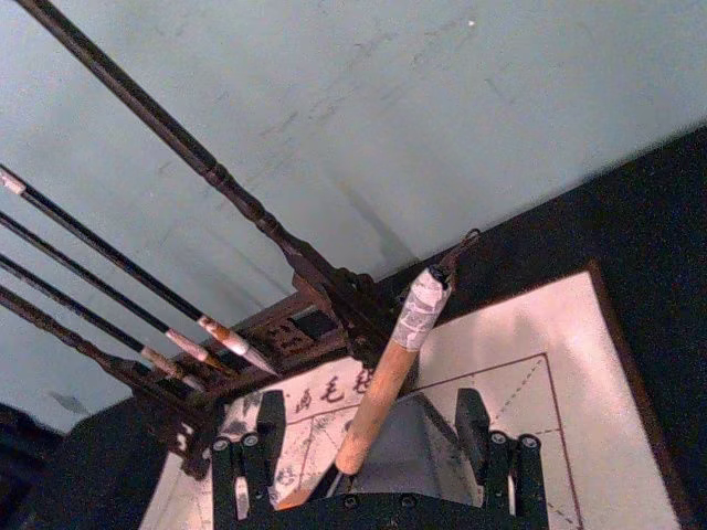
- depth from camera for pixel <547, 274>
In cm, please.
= 31.3
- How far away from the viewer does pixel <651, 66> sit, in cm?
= 28.9
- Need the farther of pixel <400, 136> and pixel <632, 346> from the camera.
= pixel <400, 136>
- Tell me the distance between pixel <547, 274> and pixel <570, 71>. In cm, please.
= 14.2
